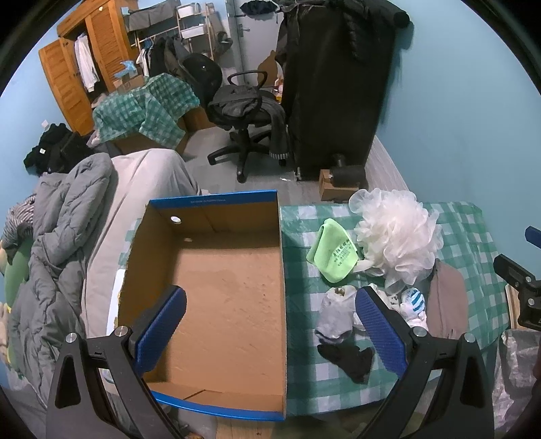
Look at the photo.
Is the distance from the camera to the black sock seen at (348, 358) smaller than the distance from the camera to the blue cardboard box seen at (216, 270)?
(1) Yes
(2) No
1
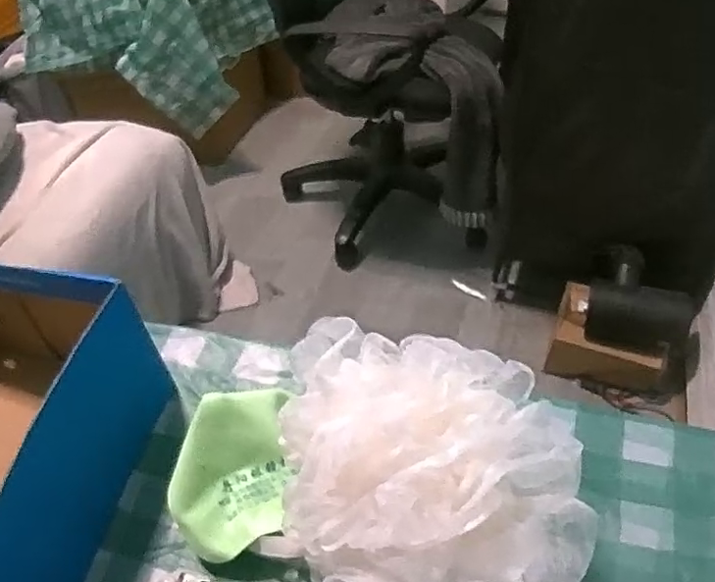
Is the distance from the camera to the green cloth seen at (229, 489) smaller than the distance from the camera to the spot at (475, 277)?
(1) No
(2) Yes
2
